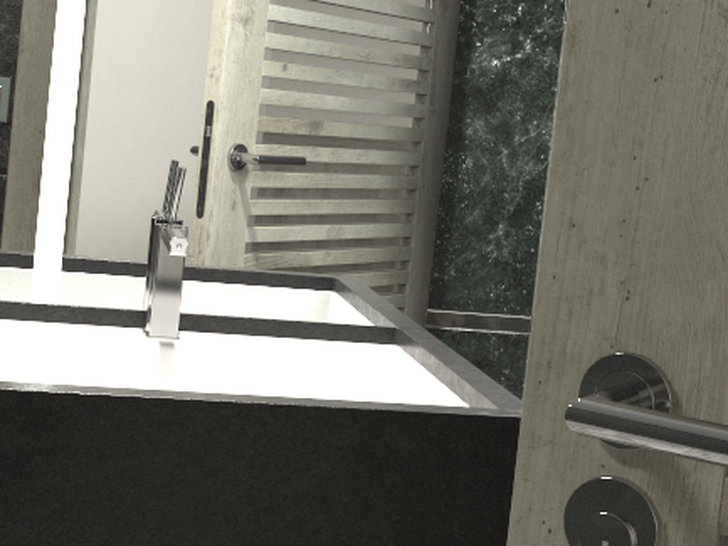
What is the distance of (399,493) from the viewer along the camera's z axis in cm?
166

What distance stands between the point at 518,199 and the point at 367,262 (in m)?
0.27

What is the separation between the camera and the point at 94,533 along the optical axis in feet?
5.25

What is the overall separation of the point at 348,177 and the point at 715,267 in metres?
1.31

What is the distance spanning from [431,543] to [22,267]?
772 millimetres

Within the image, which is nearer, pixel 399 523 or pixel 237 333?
pixel 399 523

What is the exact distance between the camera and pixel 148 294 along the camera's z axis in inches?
82.8

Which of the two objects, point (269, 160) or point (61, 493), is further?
point (269, 160)

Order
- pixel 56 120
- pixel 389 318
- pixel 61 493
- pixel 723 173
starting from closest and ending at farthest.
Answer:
1. pixel 723 173
2. pixel 61 493
3. pixel 56 120
4. pixel 389 318

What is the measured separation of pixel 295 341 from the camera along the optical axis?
218cm

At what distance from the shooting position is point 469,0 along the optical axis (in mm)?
2230

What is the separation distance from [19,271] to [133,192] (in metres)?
0.19

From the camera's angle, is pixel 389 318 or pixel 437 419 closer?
pixel 437 419

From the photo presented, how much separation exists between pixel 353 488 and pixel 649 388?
773 millimetres

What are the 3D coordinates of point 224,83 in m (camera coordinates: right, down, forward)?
(-0.20, -0.28, 2.13)

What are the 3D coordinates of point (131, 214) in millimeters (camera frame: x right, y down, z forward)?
(-332, -86, 2128)

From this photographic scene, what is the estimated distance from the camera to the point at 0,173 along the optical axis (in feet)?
6.84

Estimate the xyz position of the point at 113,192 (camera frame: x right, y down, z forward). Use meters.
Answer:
(-0.36, -0.12, 2.12)

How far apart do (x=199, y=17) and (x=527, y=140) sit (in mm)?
545

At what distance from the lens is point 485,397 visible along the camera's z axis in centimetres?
178

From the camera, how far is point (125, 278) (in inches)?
84.3

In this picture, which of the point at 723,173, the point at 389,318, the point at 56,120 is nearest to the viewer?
the point at 723,173

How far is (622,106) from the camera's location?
3.05ft
